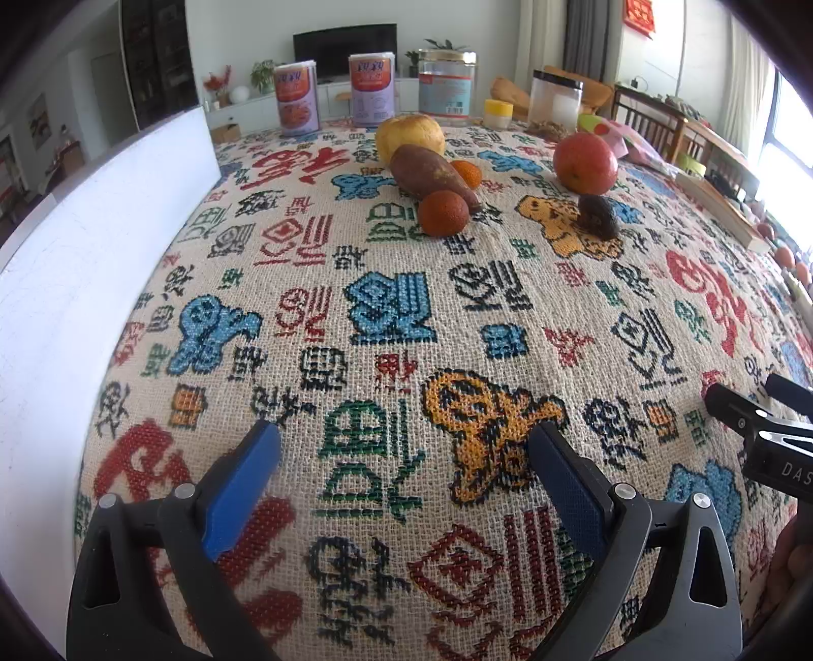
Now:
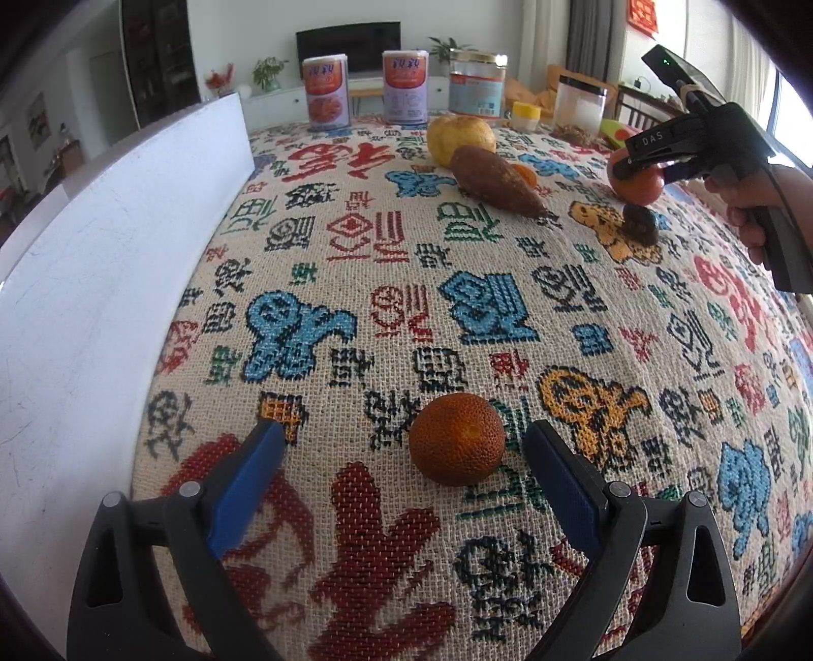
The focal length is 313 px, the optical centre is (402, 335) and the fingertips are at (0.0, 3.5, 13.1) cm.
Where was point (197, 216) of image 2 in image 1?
[155, 227]
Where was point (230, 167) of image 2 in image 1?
[191, 178]
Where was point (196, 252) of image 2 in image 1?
[154, 259]
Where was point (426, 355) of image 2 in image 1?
[313, 354]
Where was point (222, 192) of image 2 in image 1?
[182, 203]
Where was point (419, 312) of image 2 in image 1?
[318, 313]
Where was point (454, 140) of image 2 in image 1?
[397, 140]
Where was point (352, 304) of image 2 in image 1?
[263, 306]
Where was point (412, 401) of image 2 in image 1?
[291, 398]
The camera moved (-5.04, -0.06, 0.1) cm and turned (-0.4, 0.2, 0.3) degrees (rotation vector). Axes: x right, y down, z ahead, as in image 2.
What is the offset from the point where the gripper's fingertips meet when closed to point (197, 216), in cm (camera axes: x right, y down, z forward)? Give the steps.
Same point in image 1: (155, 227)
Lens distortion: too large to triangulate
Depth by eye ≈ 17.5 cm
Right of the camera ≈ -14.5 cm
Down from the camera ≈ -8.4 cm
Offset = (right, down, depth) - fingertips = (-14.5, -8.4, 17.5) - (0.0, 3.5, 13.1) = (-14.5, -11.9, 4.4) cm
Between the fingers? no
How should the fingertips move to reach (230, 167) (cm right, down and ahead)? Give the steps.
Same point in image 1: (191, 178)
Lens distortion: too large to triangulate
Depth by eye ≈ 22.1 cm
Right of the camera ≈ -15.5 cm
Down from the camera ≈ -15.2 cm
Offset = (right, down, depth) - fingertips = (-15.5, -15.2, 22.1) - (0.0, 3.5, 13.1) = (-15.5, -18.7, 9.0) cm
Between the fingers? no
